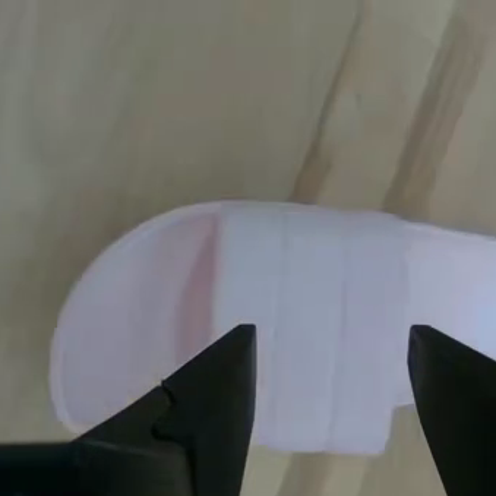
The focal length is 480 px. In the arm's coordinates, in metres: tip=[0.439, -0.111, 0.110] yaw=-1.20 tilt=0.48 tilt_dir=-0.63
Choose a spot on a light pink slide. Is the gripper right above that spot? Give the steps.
Light pink slide: at (313, 322)
Where the gripper would land: (252, 305)
Offset right in the picture ≈ 0.021 m
Offset up in the picture ≈ -0.007 m
Picture right, in the arm's axes = (cos(yaw), sin(yaw)) = (cos(-1.20), sin(-1.20)) = (0.362, -0.932)
Picture up, in the arm's axes = (-sin(yaw), cos(yaw)) = (0.932, 0.362)
Move = offset right × picture right + offset up × picture up = 0.021 × (0.362, -0.932) + (-0.007) × (0.932, 0.362) = (0.001, -0.022) m
New position = tip + move = (0.439, -0.111) + (0.001, -0.022) = (0.440, -0.133) m
Distance to move = √(0.001² + (-0.022)²) = 0.022 m
Lined up (within 0.02 m)? 0.022 ≥ 0.02, so no
